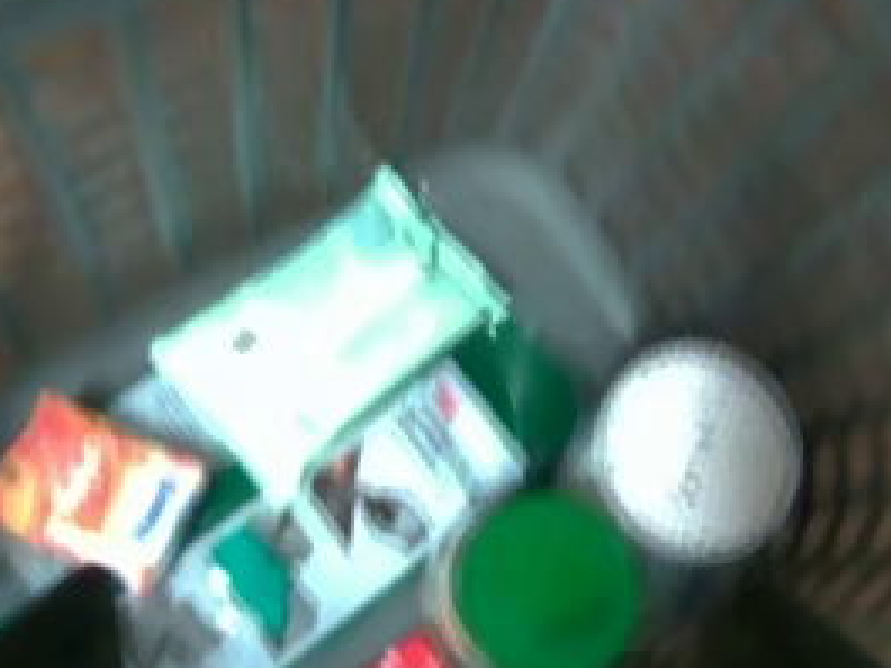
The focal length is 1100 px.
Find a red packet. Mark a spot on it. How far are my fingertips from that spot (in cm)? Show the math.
Where the fingertips would meet: pixel (405, 622), depth ≈ 9.5 cm
Red packet: pixel (89, 490), depth ≈ 42.3 cm
Ahead = object depth − fingertip depth = 42.3 − 9.5 = 32.8 cm
Right of the fingertips ≈ -12.5 cm
Down from the fingertips ≈ 6.5 cm
Total distance = √(ahead² + right² + down²) = √(32.8² + (-12.5)² + 6.5²) = 35.7 cm
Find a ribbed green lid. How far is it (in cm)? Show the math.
Pixel: (548, 571)
Edges: (490, 515), (608, 666)
Size in pixels = √((608 − 490)² + (666 − 515)²) = 192 px
Physical size ≈ 6.6 cm
Depth = focal length × physical size ÷ size in pixels = 1100 × 6.6 ÷ 192 = 37.8 cm
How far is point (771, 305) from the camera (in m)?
0.46
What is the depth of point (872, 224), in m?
0.39
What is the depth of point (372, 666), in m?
0.44
